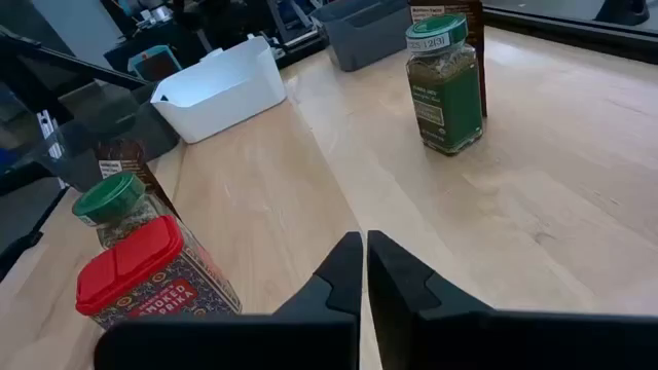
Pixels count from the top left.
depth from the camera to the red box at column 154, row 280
7.7 in, roughly.
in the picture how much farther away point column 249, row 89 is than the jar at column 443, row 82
Estimated 10.1 in.
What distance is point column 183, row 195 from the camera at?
Roughly 16.0 in.
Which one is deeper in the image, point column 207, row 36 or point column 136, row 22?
Point column 136, row 22 is deeper.
